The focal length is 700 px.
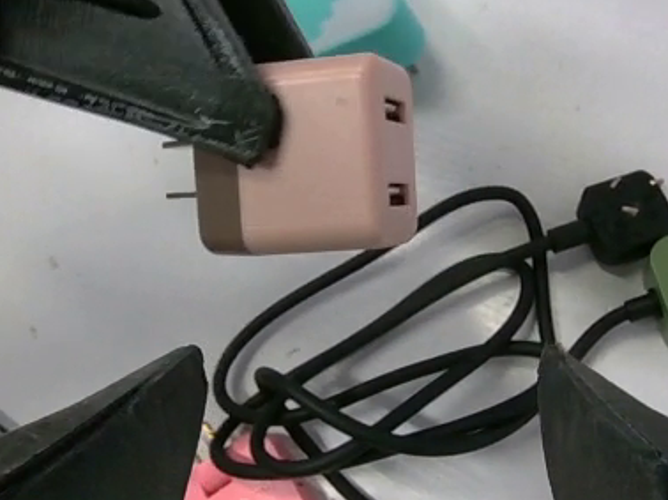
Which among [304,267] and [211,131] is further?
[304,267]

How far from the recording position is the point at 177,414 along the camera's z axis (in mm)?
135

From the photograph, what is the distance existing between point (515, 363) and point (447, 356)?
32mm

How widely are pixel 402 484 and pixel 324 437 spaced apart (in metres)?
0.043

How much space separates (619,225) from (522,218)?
50 millimetres

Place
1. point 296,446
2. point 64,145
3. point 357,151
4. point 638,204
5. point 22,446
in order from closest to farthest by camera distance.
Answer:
point 22,446, point 357,151, point 638,204, point 296,446, point 64,145

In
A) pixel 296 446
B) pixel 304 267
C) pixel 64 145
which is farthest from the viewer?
pixel 64 145

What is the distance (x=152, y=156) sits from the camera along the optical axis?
1.375ft

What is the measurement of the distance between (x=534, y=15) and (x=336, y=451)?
0.246 metres

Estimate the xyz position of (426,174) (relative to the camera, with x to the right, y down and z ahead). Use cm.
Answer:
(4.8, -3.9, 35.4)

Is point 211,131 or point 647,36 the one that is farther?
point 647,36

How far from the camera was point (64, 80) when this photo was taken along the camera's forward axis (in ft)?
0.523

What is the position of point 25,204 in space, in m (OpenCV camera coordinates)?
(-0.188, -0.028, 0.441)

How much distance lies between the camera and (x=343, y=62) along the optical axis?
142 mm

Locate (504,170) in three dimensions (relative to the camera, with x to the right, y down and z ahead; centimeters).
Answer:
(8.4, -3.9, 34.0)

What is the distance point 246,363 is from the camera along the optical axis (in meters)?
0.352

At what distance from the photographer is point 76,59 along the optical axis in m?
0.158

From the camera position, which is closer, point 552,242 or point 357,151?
point 357,151

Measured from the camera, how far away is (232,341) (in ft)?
1.143

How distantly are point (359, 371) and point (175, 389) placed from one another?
0.203 m

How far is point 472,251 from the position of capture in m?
0.331

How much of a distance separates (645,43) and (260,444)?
266 millimetres

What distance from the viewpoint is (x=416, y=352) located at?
0.323 m
